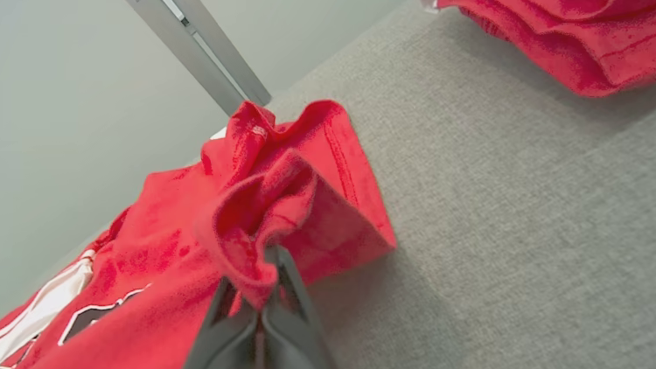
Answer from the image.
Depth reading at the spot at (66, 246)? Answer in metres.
0.738 m from the camera.
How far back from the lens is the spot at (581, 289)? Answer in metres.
It's roughly 0.152 m from the lens.
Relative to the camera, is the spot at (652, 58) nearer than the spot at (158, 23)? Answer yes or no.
yes
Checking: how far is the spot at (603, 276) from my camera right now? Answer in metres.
Maybe 0.152 m.
